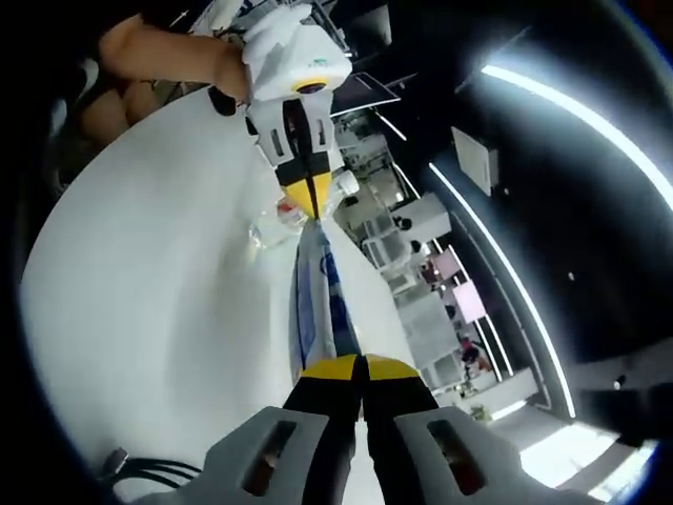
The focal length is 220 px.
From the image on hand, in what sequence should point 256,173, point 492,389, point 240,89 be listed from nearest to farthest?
point 240,89 < point 256,173 < point 492,389

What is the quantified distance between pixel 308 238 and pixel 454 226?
554.1 centimetres

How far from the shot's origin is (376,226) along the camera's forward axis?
3.642 metres

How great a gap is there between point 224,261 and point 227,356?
11.7 cm

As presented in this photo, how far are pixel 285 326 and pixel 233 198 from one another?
0.214m

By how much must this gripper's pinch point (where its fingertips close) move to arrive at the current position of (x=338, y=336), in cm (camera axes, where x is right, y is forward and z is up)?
(-2.4, 0.5, 0.6)

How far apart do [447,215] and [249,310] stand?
5.473 m

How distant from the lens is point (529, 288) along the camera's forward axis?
10.393 ft

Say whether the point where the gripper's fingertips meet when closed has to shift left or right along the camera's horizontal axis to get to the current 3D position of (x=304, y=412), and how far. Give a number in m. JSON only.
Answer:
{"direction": "left", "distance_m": 0.029}

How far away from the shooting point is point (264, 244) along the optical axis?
1.030ft

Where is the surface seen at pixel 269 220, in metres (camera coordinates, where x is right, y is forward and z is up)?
(-0.126, 0.293, 0.050)

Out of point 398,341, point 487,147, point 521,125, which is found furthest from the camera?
point 487,147

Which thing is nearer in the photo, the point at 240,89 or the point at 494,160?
the point at 240,89

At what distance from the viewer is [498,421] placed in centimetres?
343.6

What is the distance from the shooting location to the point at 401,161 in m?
5.080

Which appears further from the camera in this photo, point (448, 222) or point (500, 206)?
point (448, 222)

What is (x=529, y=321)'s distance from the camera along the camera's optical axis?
365.8cm

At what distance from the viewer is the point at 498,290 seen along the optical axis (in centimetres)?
460.5

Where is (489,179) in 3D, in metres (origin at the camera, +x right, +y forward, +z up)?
(1.968, 2.822, 1.163)

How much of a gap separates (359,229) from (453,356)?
8.308ft

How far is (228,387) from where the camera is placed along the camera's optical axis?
0.162 metres

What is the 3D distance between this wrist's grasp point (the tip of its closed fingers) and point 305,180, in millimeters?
155

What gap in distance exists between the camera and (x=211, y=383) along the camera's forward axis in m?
0.148

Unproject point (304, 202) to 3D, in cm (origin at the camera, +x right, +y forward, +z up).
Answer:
(-5.3, 20.7, 5.2)

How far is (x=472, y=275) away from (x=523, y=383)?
317.3 cm

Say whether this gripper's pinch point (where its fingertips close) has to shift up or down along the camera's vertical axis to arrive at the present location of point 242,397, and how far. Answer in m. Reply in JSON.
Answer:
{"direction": "down", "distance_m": 0.087}

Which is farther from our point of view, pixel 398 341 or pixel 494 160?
pixel 494 160
